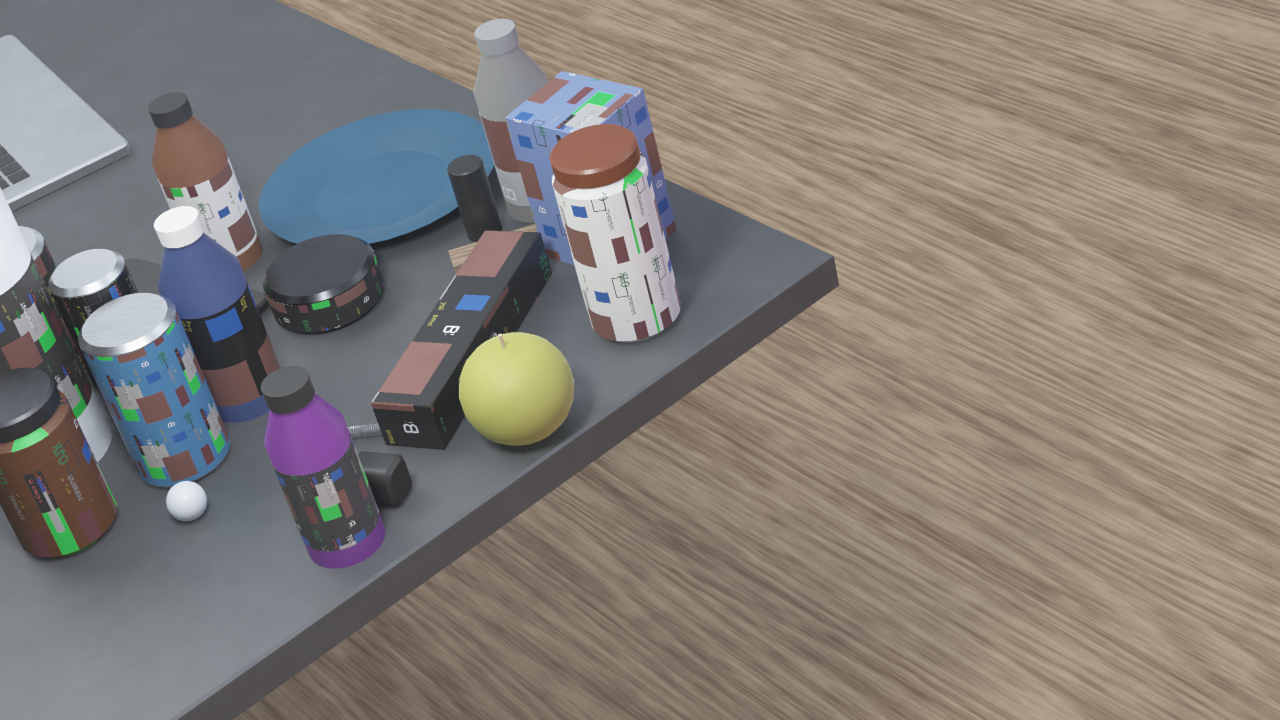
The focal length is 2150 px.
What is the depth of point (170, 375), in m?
1.407
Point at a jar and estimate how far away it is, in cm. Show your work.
Pixel: (614, 232)
Edge pixels: (587, 126), (641, 340)
Span in pixels = sqrt((641 - 587)^2 + (340 - 126)^2) = 221 px
Real span ≈ 15.2 cm
Distance from the camera = focal length * real span / span in pixels = 2150 * 15.2 / 221 = 147.9 cm
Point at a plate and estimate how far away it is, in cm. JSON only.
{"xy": [372, 176], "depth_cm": 172.3}
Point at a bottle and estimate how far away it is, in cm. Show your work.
Pixel: (319, 472)
Edge pixels: (279, 481), (356, 451)
Span in pixels = sqrt((356 - 279)^2 + (481 - 451)^2) = 83 px
Real span ≈ 5.0 cm
Distance from the camera = focal length * real span / span in pixels = 2150 * 5.0 / 83 = 129.5 cm
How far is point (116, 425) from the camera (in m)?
1.440
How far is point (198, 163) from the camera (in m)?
1.598
